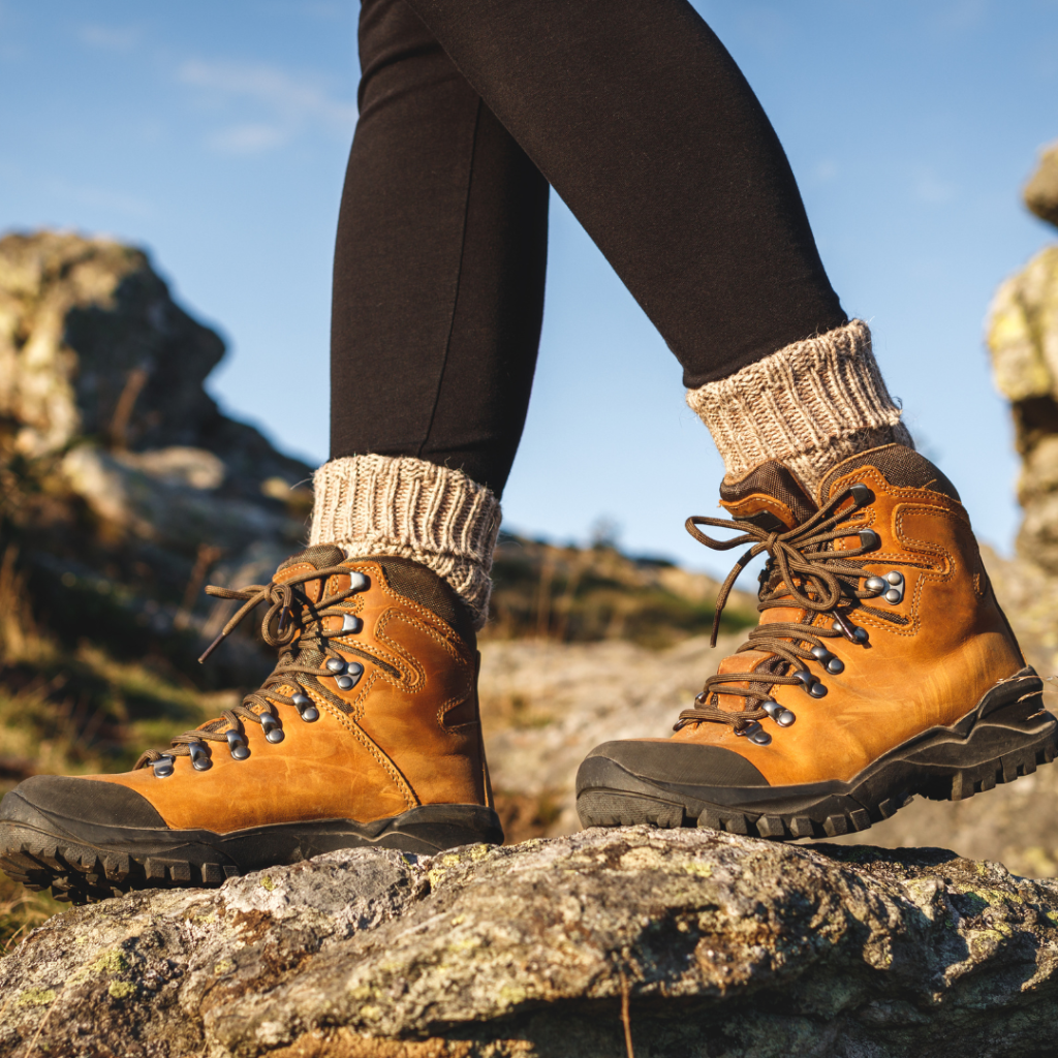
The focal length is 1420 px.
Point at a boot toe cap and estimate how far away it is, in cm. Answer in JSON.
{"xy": [667, 764], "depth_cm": 80.0}
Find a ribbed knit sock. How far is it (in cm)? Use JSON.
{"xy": [803, 406], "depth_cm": 81.1}
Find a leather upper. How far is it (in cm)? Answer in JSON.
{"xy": [351, 728], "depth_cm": 85.6}
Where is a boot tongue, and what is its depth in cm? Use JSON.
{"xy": [768, 497], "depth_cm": 83.5}
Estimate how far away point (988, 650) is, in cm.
85.2
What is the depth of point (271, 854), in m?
0.840
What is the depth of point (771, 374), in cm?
79.8
